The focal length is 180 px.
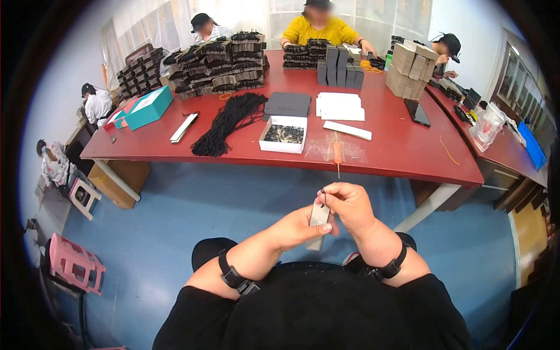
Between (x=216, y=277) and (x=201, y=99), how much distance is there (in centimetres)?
66.7

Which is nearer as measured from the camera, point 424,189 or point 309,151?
point 309,151

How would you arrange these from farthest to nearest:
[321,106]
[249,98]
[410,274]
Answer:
[249,98] > [321,106] > [410,274]

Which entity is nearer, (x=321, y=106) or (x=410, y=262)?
(x=410, y=262)

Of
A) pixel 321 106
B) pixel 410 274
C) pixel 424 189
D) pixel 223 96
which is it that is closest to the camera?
pixel 410 274

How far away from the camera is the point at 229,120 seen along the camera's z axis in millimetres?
460

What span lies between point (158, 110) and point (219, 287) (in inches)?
26.33

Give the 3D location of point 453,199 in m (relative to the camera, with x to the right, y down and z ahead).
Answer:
(1.016, 0.106, 0.764)

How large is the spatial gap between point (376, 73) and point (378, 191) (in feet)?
2.772

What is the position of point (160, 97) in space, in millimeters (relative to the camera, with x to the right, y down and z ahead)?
(-532, -349, 534)

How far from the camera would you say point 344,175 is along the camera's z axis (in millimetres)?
1330

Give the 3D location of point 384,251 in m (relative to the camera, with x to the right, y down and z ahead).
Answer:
(0.179, 0.132, 0.290)

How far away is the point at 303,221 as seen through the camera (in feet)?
1.085

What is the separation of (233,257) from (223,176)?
1.055 m

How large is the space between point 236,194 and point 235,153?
81.4cm

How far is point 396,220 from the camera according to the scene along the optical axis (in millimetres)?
1076

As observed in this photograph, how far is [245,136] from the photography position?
17.50 inches

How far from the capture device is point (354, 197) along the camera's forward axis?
30.1 cm

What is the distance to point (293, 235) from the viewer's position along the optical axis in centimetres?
30.9

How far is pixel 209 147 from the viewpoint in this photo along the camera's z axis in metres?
0.400

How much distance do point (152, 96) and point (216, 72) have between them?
30.4cm

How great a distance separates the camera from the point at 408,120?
47.1 centimetres

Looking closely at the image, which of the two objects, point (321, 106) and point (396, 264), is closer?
point (396, 264)
